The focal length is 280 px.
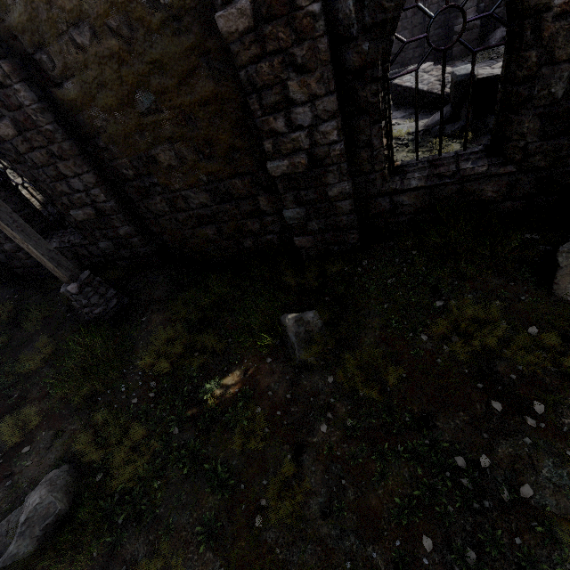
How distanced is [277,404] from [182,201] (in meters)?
4.79

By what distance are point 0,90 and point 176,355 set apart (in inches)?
228

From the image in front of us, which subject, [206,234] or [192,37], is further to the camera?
[206,234]

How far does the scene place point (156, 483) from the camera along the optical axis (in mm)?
4105

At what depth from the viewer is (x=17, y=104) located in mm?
5289

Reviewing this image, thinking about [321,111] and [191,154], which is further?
[191,154]

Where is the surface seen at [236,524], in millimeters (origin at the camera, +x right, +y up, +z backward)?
(-627, -3089, -3682)

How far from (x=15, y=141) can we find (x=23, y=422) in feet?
18.6

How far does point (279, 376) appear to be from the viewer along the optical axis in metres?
4.97

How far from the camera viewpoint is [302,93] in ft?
13.6

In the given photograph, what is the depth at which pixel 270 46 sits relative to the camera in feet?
12.6

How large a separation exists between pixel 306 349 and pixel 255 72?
434 centimetres

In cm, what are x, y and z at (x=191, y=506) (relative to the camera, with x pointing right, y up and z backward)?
(-127, -302, -389)

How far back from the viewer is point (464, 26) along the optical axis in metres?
3.76

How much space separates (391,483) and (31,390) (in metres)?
7.29

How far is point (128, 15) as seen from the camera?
421 centimetres

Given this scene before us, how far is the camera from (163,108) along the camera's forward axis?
5074 mm

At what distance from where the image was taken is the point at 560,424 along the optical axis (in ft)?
10.1

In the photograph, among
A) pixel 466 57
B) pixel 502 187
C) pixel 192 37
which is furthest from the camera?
pixel 466 57

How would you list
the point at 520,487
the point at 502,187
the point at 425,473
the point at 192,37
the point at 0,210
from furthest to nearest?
1. the point at 0,210
2. the point at 502,187
3. the point at 192,37
4. the point at 425,473
5. the point at 520,487

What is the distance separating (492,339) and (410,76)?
11.2 m

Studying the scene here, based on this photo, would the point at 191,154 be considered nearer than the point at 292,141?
No

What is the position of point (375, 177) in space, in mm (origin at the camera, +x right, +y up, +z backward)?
(1609, 1911, -5074)
